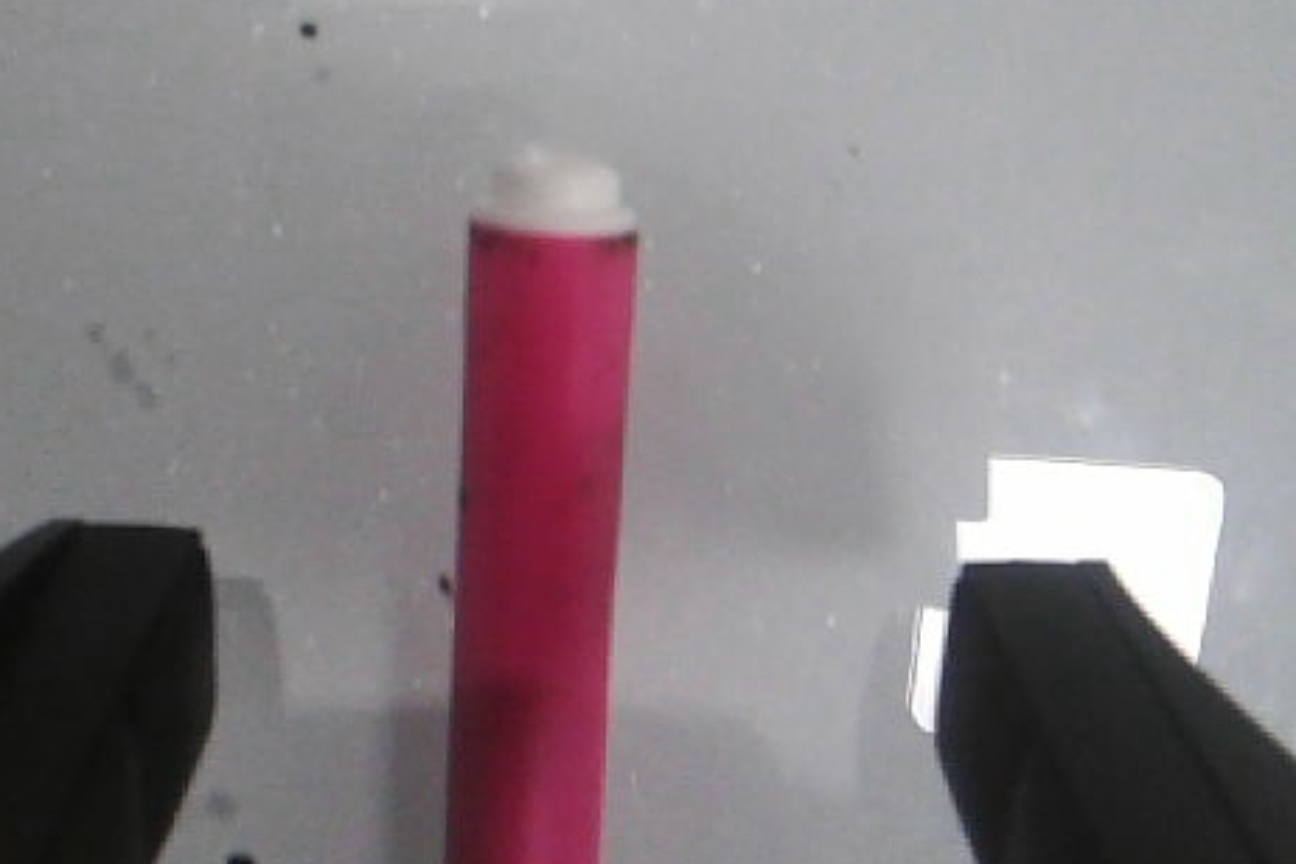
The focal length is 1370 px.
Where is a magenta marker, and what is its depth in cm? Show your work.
Position in the image: (554, 245)
Edge pixels: (457, 602), (611, 610)
Apparent size = sqrt((611 - 457)**2 + (610 - 602)**2) = 154 px
True size ~ 1.5 cm
Distance = focal length * true size / apparent size = 1370 * 1.5 / 154 = 13.3 cm
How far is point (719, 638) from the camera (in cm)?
14.9
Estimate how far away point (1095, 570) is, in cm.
10.6
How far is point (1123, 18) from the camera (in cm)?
14.1
